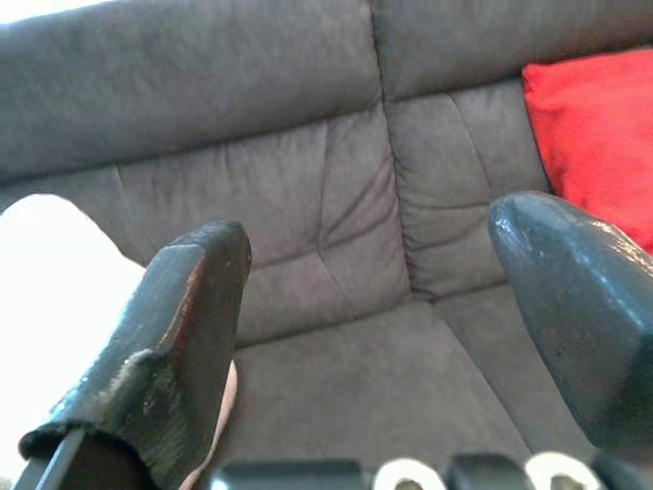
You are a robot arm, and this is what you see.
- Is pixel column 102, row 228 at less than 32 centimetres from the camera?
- No
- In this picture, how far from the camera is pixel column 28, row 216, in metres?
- ~0.479 metres
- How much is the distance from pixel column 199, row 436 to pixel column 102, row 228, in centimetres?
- ~60.5 centimetres
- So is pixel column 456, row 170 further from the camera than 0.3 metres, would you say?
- Yes
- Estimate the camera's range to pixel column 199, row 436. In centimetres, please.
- ~7.1 centimetres
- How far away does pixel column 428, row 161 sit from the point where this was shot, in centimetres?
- ~65.0 centimetres
